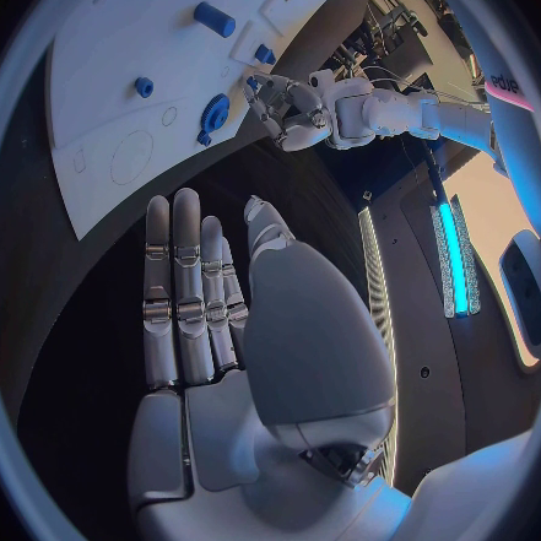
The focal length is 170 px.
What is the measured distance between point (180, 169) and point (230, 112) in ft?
0.459

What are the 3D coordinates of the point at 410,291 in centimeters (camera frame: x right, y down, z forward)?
(164.1, 19.6, 152.4)

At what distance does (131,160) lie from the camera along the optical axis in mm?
143

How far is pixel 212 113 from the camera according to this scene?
212mm

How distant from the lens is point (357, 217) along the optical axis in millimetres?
2889

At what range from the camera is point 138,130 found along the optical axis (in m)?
0.123

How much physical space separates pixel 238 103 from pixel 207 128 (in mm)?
105

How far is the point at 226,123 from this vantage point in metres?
0.301

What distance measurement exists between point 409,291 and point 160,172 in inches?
89.21

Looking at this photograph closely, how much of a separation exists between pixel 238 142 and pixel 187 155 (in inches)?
10.81

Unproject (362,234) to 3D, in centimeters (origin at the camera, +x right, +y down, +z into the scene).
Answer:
(164.5, -50.9, 266.4)

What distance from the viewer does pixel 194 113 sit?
18.8cm

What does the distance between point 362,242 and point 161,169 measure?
9.822 feet

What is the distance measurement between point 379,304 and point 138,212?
2330mm

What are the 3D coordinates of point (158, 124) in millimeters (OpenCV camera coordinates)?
(-138, -145, 146)

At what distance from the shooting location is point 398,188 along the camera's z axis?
7.344 ft

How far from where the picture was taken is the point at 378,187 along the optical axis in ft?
8.172

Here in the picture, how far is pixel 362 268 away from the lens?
7.225 ft
